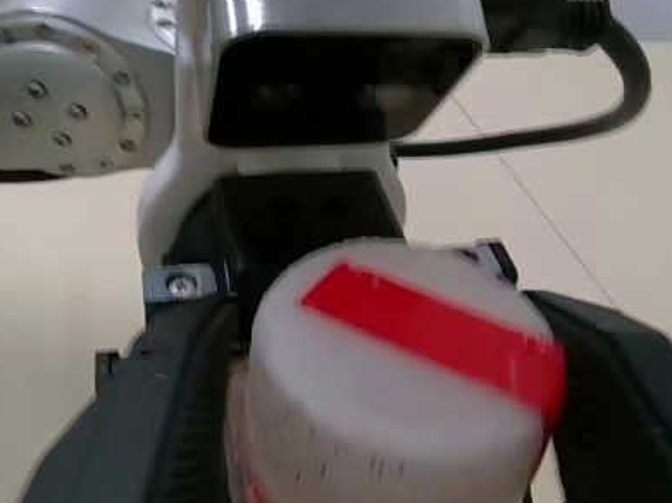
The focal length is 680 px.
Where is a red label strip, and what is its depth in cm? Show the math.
Pixel: (517, 362)
Opposite edges: (327, 272), (562, 391)
Size in pixels = sqrt((562 - 327)^2 + (391 - 272)^2) = 263 px
Actual size ≈ 3.4 cm
Distance = focal length * actual size / size in pixels = 680 * 3.4 / 263 = 8.8 cm
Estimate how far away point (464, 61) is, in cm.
10.5
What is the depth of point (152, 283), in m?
0.120
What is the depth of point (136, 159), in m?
0.205
